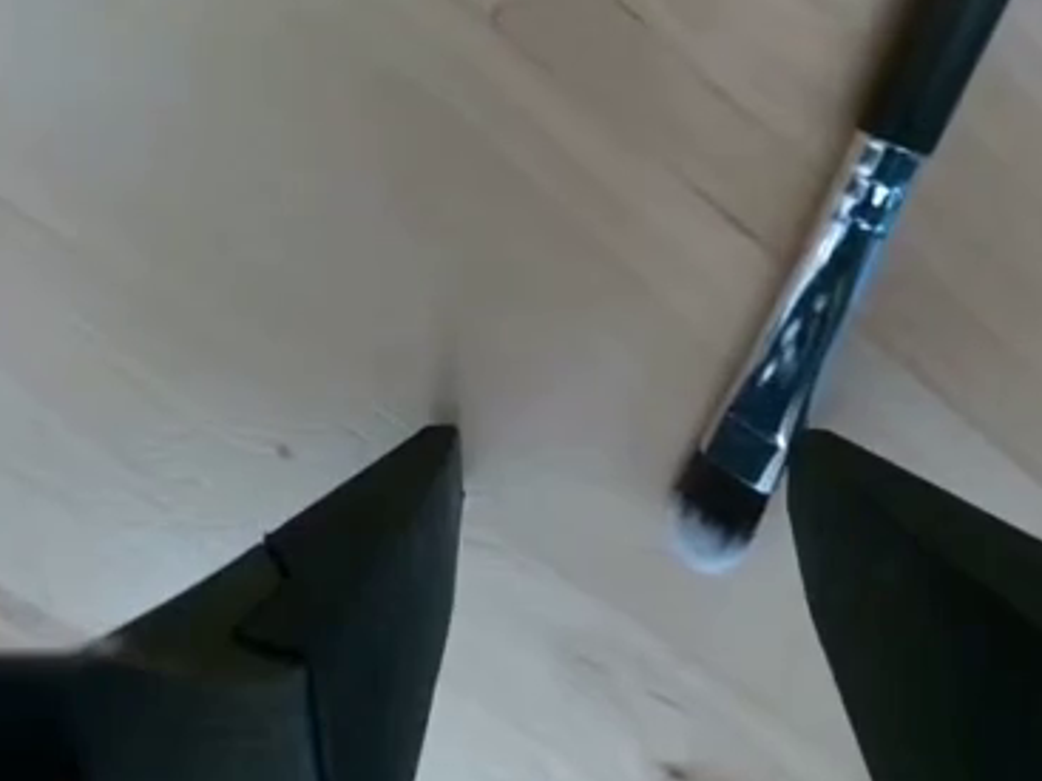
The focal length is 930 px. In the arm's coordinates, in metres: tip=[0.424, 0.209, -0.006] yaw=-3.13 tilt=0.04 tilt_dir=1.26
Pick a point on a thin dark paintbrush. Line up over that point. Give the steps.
Thin dark paintbrush: at (867, 191)
Going straight down, the gripper lands at: (636, 450)
Gap right in the picture ~ 0.023 m
Gap up in the picture ~ 0.033 m
Picture right, in the arm's axes = (cos(yaw), sin(yaw)) = (cos(-3.13), sin(-3.13)) = (-1.000, -0.012)
Picture up, in the arm's axes = (-sin(yaw), cos(yaw)) = (0.012, -1.000)
Move = gap right * picture right + gap up * picture up = 0.023 * (-1.000, -0.012) + 0.033 * (0.012, -1.000) = (-0.023, -0.033) m
Goal = tip + move = (0.424, 0.209) + (-0.023, -0.033) = (0.401, 0.176) m
Length of the move = sqrt((-0.023)**2 + (-0.033)**2) = 0.040 m
Lined up already (within 0.02 m)? 0.040 >= 0.02, so no
